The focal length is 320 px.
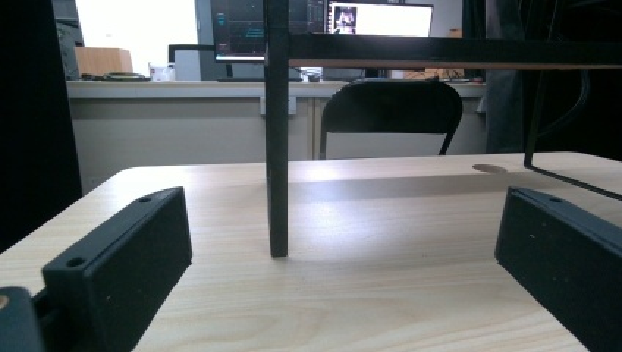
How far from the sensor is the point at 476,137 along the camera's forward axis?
163.4 centimetres

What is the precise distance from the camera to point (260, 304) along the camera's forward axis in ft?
0.74

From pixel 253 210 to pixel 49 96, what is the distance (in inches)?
43.49

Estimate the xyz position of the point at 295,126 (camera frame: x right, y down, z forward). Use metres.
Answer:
(-0.070, -0.229, 1.466)

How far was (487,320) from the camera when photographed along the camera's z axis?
0.21 meters

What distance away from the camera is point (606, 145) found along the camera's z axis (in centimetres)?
125.0

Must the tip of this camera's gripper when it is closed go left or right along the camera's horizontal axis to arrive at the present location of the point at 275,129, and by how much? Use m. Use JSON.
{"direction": "left", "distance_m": 0.039}

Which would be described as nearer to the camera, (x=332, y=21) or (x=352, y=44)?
(x=352, y=44)

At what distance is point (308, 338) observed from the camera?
0.645 ft

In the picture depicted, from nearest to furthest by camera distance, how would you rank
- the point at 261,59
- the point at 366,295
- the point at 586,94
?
the point at 366,295 → the point at 586,94 → the point at 261,59

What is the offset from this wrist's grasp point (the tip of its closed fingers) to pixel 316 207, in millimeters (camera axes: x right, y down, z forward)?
(-3, 31, 288)

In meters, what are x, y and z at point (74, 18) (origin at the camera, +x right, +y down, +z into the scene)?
(-2.452, -1.643, 3.280)

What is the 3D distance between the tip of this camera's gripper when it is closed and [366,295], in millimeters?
148

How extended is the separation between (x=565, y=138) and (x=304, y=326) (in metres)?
1.58

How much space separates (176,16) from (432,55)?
360.7cm

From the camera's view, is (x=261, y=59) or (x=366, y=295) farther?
(x=261, y=59)

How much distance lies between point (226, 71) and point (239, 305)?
7.212ft

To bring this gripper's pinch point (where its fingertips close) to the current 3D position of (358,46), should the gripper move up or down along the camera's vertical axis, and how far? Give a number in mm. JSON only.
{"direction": "up", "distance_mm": 112}

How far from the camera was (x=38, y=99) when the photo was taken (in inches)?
41.29

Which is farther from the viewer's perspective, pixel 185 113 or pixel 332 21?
pixel 332 21

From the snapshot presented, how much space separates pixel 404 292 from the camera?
237mm

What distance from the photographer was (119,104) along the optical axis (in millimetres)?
1306

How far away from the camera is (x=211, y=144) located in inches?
55.44

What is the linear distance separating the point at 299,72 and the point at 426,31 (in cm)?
76.0

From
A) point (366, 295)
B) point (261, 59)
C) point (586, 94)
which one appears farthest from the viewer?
point (261, 59)

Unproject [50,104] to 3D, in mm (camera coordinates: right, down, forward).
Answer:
(-884, -245, 1075)

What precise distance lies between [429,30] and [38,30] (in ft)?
5.86
